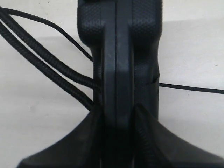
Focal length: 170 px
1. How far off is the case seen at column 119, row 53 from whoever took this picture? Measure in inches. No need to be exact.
4 inches
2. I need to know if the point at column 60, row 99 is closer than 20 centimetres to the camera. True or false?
false
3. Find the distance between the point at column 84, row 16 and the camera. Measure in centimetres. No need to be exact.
11 centimetres
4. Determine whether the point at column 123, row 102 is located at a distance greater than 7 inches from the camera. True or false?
false
